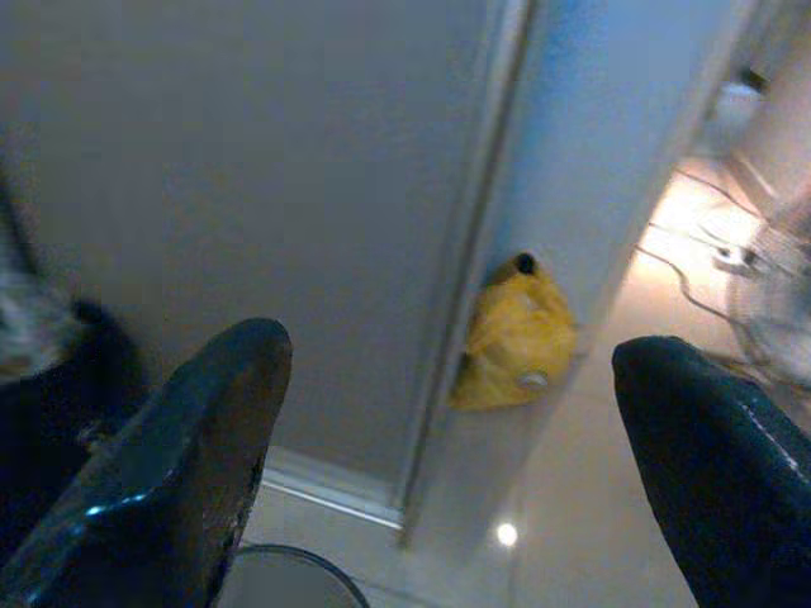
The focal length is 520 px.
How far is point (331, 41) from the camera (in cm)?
45.1
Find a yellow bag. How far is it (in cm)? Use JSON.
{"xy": [522, 336], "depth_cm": 95.9}
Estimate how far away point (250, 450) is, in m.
0.083
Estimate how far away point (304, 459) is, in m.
0.862
